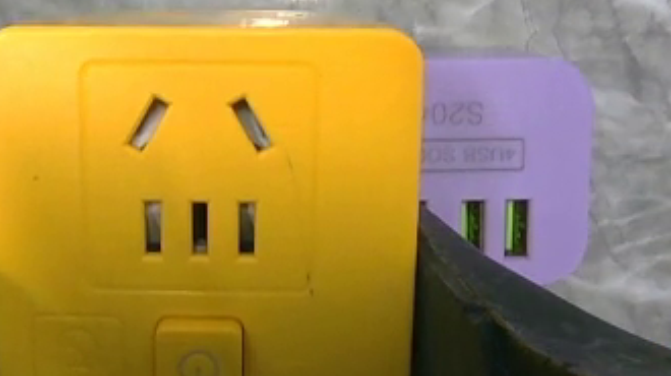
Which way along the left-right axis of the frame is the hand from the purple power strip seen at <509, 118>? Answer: left
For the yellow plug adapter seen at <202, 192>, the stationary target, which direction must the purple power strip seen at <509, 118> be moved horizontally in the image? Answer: left
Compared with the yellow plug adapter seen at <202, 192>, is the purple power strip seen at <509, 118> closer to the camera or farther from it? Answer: farther
